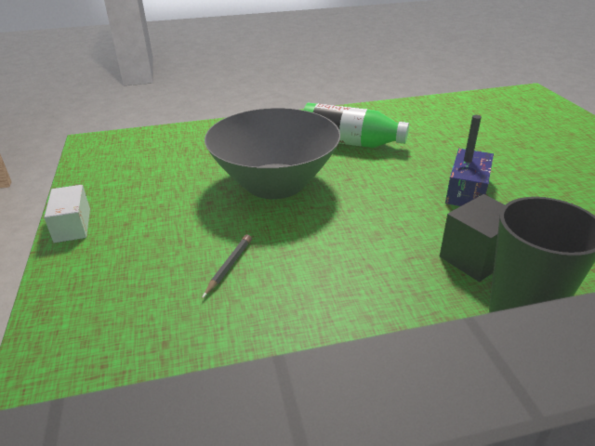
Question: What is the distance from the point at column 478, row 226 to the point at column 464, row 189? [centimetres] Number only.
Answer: 12

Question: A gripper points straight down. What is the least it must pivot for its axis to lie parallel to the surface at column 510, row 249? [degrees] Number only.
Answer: 7

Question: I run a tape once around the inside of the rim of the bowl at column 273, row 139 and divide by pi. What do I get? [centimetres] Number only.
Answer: 16

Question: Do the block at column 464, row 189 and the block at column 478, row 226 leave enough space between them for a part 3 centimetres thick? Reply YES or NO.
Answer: YES

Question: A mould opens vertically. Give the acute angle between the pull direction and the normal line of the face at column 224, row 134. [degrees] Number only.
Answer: 61

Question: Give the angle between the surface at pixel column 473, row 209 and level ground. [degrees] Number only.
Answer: 0

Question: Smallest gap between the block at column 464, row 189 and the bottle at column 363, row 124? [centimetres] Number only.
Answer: 8

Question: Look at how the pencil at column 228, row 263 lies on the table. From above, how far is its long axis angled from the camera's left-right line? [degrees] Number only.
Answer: 69

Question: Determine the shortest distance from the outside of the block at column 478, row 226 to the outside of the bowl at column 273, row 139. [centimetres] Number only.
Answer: 15

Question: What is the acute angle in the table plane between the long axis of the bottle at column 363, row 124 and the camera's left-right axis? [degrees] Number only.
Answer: 19

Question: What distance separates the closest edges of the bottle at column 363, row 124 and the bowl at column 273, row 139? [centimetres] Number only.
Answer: 5

